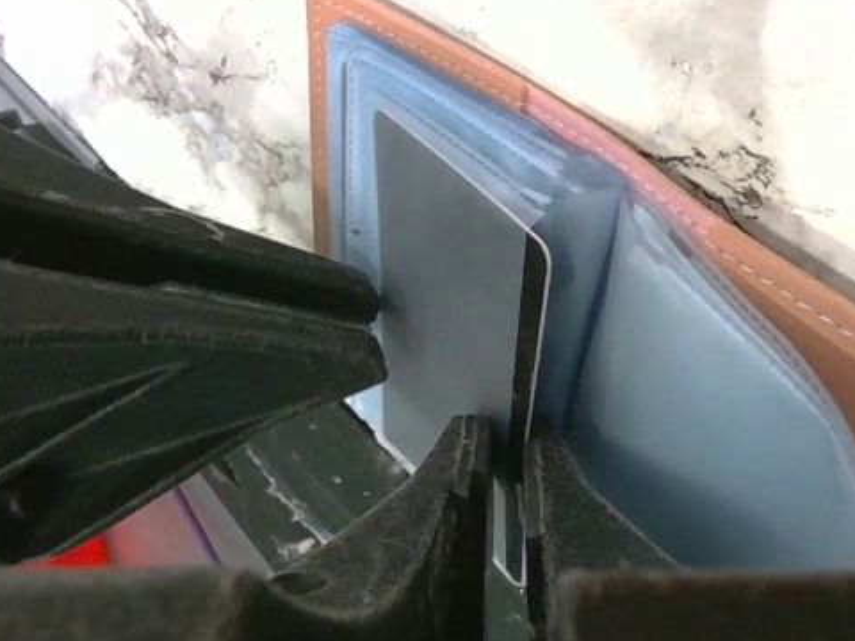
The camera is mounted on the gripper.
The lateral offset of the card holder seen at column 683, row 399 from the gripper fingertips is 27 millimeters to the right.
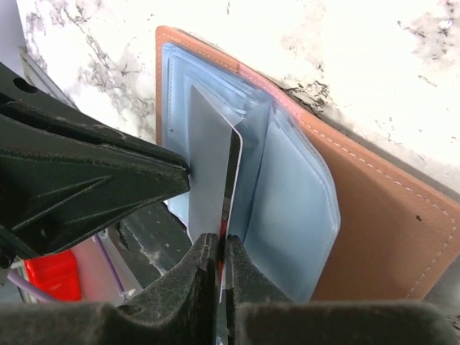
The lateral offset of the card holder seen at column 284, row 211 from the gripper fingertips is 24 millimeters to the right.
